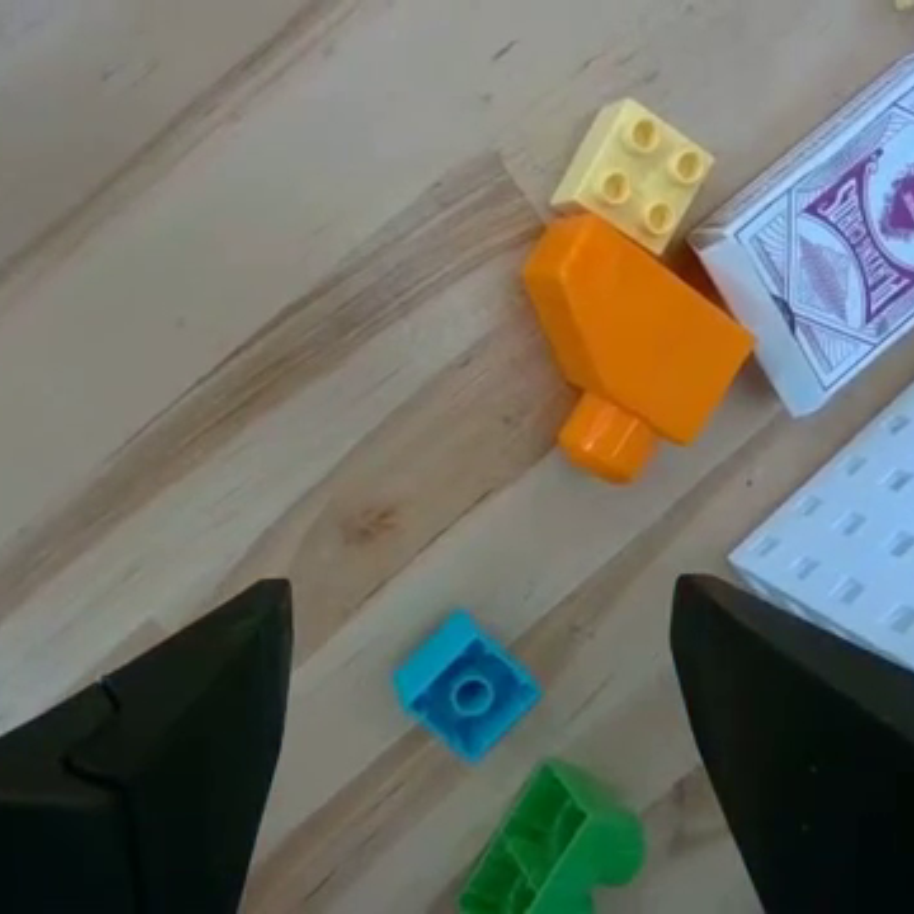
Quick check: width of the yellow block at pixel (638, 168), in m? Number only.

0.034

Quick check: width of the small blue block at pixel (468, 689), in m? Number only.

0.037

